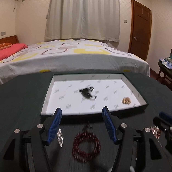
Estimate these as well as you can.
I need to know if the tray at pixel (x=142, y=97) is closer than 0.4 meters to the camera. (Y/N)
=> Y
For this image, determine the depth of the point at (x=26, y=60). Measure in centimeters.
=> 47.4 centimeters
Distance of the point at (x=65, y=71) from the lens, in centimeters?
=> 50.6 centimeters
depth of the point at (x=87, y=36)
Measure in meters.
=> 1.621 meters
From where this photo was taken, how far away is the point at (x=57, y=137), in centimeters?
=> 16.6 centimeters
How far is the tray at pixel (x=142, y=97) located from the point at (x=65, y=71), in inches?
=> 17.0 inches
